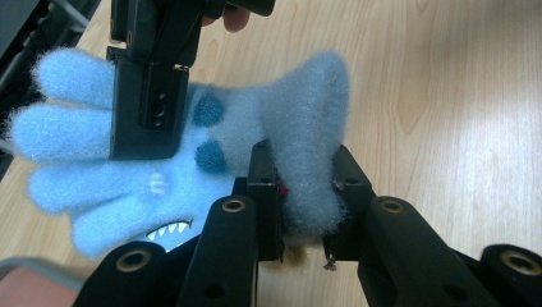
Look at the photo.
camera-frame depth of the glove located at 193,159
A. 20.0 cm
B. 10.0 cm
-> B
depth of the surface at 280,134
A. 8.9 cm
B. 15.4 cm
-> A
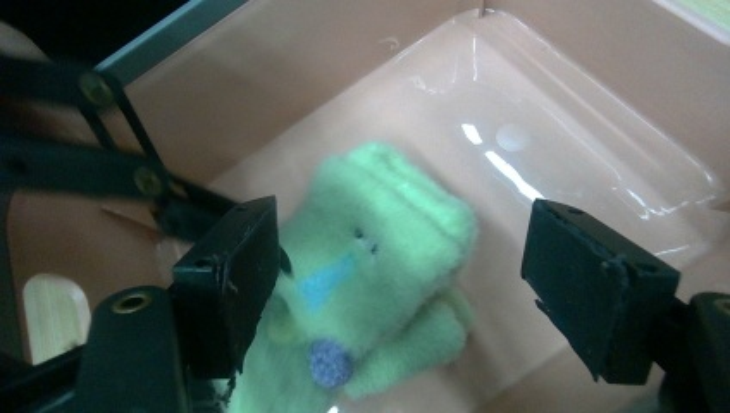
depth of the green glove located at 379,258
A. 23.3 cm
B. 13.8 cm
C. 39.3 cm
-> B
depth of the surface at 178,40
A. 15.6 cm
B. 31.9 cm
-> A
